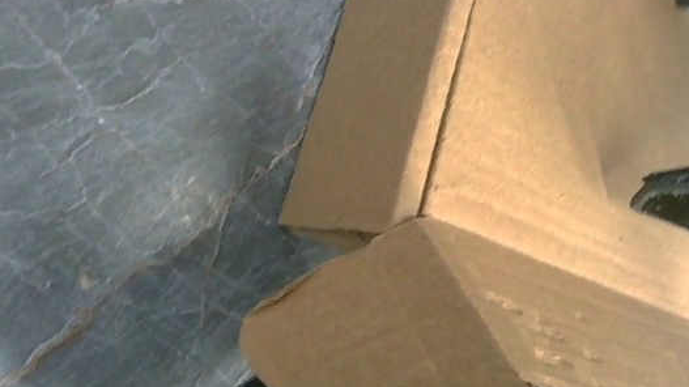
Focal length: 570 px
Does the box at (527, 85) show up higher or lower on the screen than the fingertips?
higher
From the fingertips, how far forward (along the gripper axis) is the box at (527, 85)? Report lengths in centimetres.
~2.7 centimetres
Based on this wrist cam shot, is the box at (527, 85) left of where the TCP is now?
no
